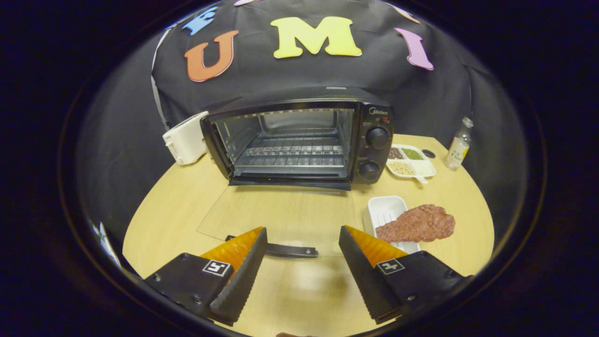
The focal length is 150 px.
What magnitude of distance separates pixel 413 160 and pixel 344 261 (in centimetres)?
33.9

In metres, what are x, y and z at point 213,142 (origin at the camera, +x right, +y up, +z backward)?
(-0.173, 0.064, -0.247)

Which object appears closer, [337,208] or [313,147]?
[337,208]

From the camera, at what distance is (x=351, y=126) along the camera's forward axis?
223 millimetres

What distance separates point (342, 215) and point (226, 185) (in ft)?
0.913

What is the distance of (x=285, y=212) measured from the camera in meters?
0.266

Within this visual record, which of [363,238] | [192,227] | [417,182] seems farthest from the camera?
[417,182]

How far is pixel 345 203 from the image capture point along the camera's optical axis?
0.273 meters

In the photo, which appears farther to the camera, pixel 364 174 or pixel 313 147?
pixel 313 147

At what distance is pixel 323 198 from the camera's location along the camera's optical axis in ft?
0.939

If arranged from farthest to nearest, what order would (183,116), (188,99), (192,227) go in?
(183,116)
(188,99)
(192,227)

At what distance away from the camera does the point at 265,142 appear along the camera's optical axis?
40.1 cm

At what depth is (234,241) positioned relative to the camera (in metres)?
0.105

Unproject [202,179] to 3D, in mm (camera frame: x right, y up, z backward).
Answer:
(-292, -29, -364)

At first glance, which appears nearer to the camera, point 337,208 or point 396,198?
point 396,198

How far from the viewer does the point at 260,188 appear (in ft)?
1.047

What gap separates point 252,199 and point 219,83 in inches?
22.73

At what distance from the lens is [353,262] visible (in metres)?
0.095

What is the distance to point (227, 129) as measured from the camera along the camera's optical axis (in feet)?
0.894

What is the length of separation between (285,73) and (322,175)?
47.0 cm

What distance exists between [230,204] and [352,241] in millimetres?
265

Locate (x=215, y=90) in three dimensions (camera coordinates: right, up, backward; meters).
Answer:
(-0.381, 0.402, -0.469)

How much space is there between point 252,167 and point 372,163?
0.245 m
